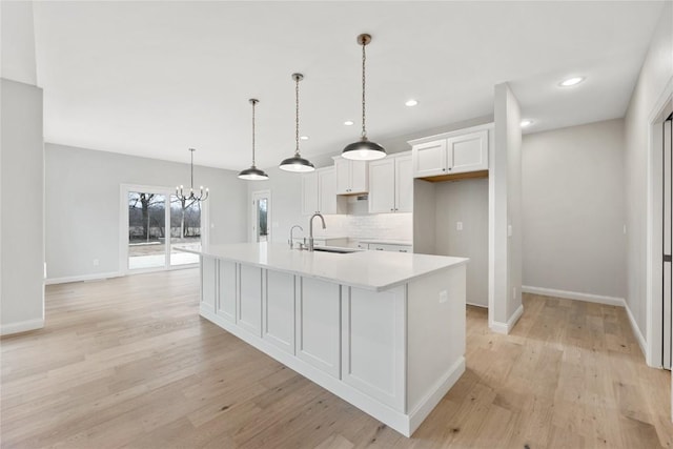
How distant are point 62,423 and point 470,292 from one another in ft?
14.3

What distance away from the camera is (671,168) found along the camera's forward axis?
234 centimetres

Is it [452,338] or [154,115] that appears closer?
[452,338]

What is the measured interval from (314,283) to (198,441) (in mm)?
1127

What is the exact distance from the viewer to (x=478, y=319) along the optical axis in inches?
141

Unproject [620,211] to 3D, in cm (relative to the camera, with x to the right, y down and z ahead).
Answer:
(394, -17, 402)

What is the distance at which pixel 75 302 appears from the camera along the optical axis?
4.27 meters

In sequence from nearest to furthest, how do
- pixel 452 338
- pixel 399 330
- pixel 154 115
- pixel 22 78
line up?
pixel 399 330 < pixel 452 338 < pixel 22 78 < pixel 154 115

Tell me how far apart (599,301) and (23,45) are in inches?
280

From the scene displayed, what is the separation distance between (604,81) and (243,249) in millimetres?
4166

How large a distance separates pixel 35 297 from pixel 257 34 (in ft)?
12.1

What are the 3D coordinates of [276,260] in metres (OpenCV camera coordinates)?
(-0.50, 0.30, 2.41)

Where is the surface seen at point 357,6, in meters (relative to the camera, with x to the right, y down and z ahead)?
(0.14, -1.47, 1.96)

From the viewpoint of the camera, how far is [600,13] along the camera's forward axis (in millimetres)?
2033

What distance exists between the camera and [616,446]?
158 cm

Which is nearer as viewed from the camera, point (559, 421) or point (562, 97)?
point (559, 421)

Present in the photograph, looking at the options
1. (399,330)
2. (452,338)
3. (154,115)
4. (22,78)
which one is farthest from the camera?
(154,115)

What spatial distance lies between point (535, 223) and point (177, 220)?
24.8 ft

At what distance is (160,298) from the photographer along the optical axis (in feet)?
14.8

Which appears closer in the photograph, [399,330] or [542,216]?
[399,330]

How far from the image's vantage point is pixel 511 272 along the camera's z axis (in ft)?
10.8

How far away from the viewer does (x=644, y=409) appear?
1.87 meters

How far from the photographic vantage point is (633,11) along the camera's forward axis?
2.01 meters
